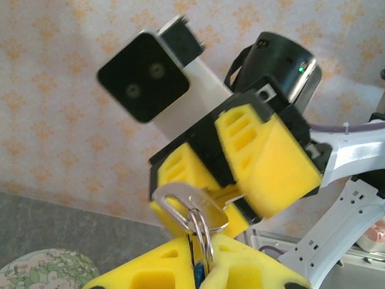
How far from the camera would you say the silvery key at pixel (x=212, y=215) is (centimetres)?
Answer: about 9.9 cm
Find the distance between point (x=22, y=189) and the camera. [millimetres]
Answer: about 786 mm
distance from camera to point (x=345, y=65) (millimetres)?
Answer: about 634 mm
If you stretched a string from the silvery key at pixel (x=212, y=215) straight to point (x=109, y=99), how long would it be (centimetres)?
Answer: about 63.8 cm
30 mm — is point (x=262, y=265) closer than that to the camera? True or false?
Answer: false
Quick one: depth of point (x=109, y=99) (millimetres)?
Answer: about 687 mm
